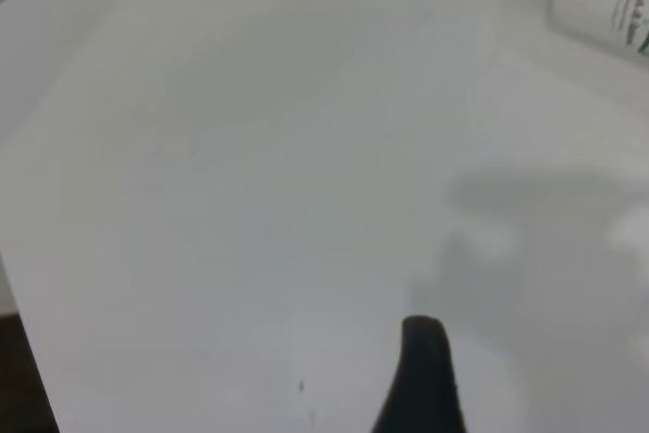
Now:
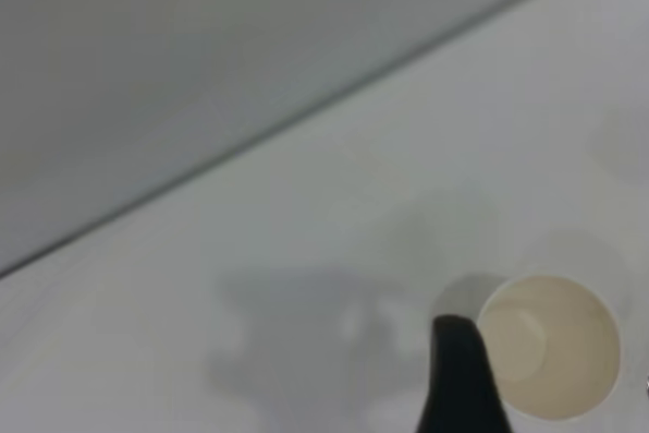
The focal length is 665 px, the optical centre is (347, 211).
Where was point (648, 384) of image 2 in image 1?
out of view
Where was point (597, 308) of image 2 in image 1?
out of view
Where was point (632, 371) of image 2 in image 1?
out of view
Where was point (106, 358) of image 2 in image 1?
[190, 28]
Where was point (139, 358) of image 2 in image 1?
[221, 28]
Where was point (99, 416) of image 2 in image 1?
[184, 86]
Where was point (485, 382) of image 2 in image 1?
on the gripper
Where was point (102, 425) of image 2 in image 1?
[187, 96]
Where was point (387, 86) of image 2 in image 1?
out of view
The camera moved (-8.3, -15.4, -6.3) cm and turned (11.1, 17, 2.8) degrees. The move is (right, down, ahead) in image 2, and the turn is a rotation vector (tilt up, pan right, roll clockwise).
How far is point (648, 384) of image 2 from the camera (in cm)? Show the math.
In image 1: out of view, so can't triangulate
Estimated depth ≈ 52.4 cm
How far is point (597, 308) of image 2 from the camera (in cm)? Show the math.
In image 1: out of view, so can't triangulate
Estimated depth ≈ 46.4 cm
